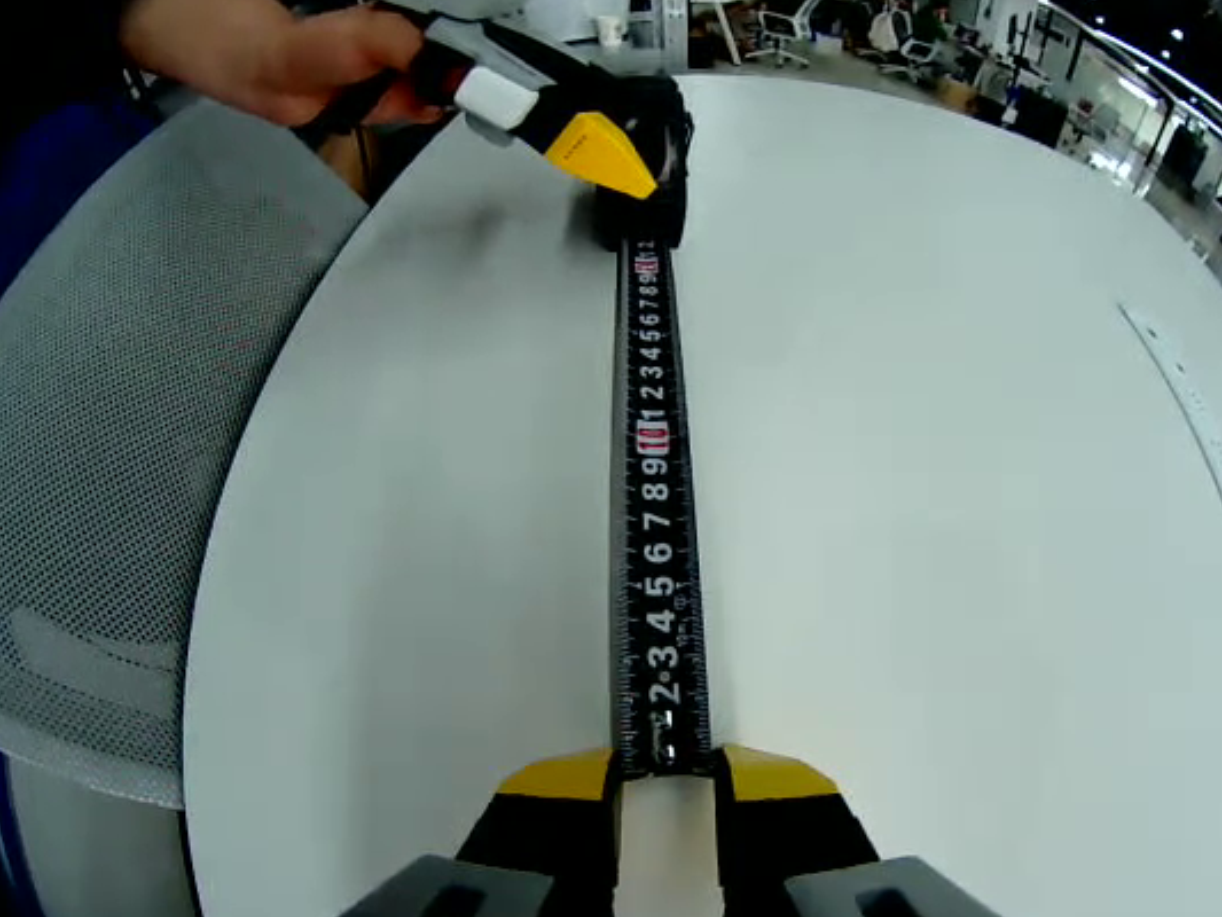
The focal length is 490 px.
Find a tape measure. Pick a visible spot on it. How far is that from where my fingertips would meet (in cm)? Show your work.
Where the fingertips would meet: pixel (667, 743), depth ~ 12.5 cm
Tape measure: pixel (663, 714), depth ~ 11.6 cm
Ahead = object depth - fingertip depth = 11.6 - 12.5 = -0.9 cm
Right of the fingertips ~ -0.1 cm
Down from the fingertips ~ -1.3 cm
Distance = sqrt(ahead**2 + right**2 + down**2) = sqrt((-0.9)**2 + (-0.1)**2 + (-1.3)**2) = 1.6 cm
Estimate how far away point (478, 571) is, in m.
0.154
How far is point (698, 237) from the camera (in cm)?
22.4
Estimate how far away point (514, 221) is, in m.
0.245
